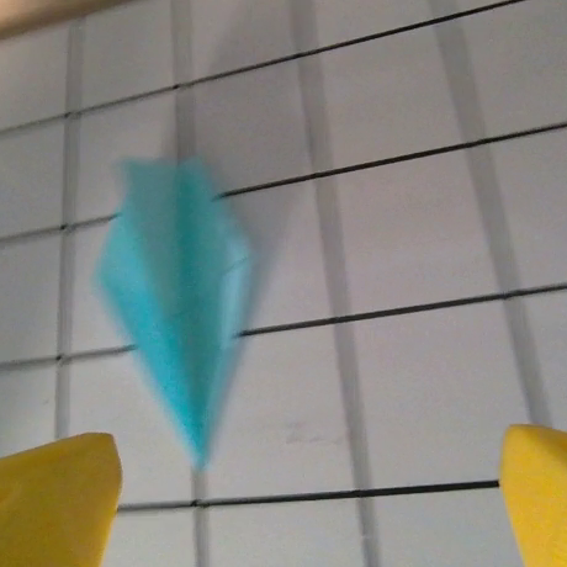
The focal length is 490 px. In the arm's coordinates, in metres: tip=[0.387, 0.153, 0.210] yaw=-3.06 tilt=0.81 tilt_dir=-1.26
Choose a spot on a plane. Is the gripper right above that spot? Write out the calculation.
Plane: pixel (179, 301)
Spot straight below the gripper: (388, 440)
Gap right in the image: about -0.123 m
Gap up in the image: about 0.087 m
Image right, in the arm's axes = (cos(yaw), sin(yaw)) = (cos(-3.06), sin(-3.06)) = (-0.997, -0.082)
Image up, in the arm's axes = (-sin(yaw), cos(yaw)) = (0.082, -0.997)
Move = gap right * image right + gap up * image up = -0.123 * (-0.997, -0.082) + 0.087 * (0.082, -0.997) = (0.130, -0.077) m
New position = tip + move = (0.387, 0.153) + (0.130, -0.077) = (0.517, 0.076) m
Distance to move = sqrt(0.130^2 + (-0.077)^2) = 0.151 m
Lined up (within 0.02 m)? 0.151 >= 0.02, so no
